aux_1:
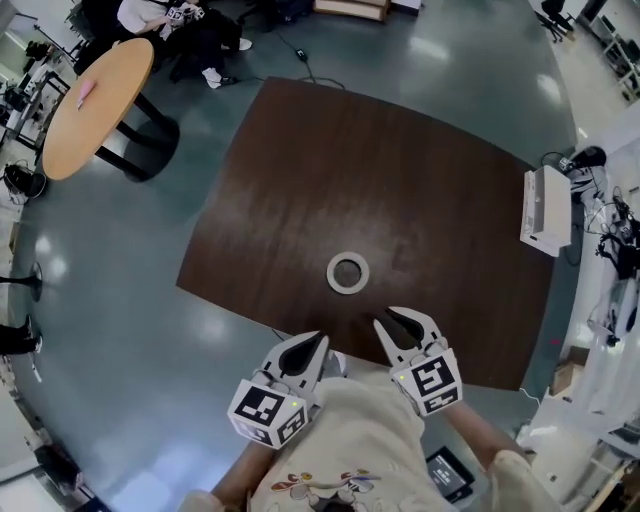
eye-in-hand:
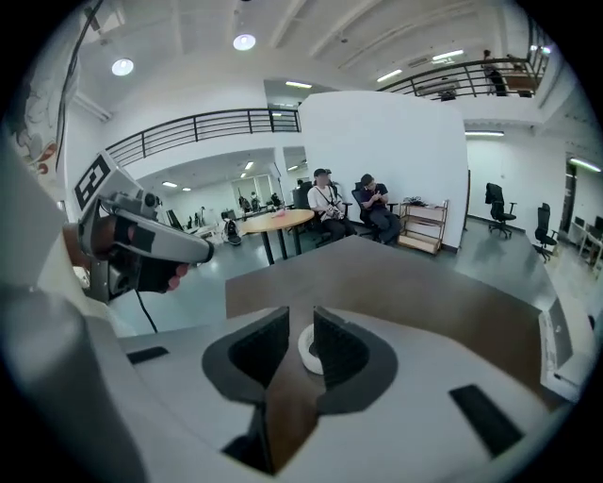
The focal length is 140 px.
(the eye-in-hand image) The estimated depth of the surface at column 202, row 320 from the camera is 1.41 metres.
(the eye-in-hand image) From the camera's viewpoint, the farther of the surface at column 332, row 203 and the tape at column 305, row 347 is the surface at column 332, row 203.
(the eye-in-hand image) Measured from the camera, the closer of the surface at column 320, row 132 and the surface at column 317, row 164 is the surface at column 320, row 132.
